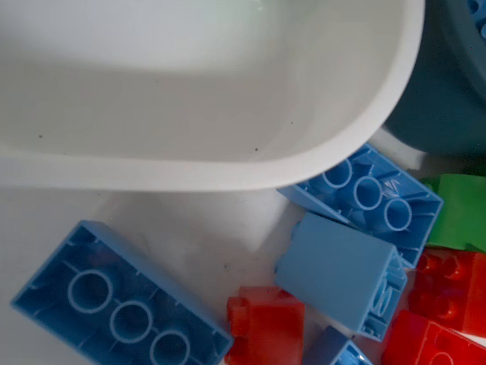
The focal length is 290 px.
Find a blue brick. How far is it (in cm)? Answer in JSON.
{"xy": [100, 297], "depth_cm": 9.8}
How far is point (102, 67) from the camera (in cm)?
11.5
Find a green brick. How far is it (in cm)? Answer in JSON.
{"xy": [480, 211], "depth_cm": 12.8}
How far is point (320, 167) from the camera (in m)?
0.07
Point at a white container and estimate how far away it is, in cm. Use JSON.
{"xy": [149, 79], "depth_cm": 11.9}
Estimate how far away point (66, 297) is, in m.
0.10
